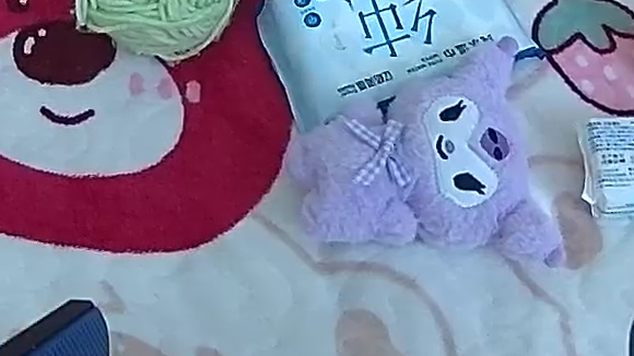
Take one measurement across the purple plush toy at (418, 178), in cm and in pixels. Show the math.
Real size: about 9.8 cm
Edges: (302, 207), (523, 153)
Size in pixels = sqrt((523 - 302)^2 + (207 - 153)^2) = 228 px
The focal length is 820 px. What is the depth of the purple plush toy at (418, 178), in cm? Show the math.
Depth = focal length * real size / size in pixels = 820 * 9.8 / 228 = 35.2 cm
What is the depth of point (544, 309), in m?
0.342
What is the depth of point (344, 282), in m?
0.348
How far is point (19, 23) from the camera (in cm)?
40.4
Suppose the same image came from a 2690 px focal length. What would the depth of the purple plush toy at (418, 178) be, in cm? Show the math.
Depth = focal length * real size / size in pixels = 2690 * 9.8 / 228 = 115.6 cm
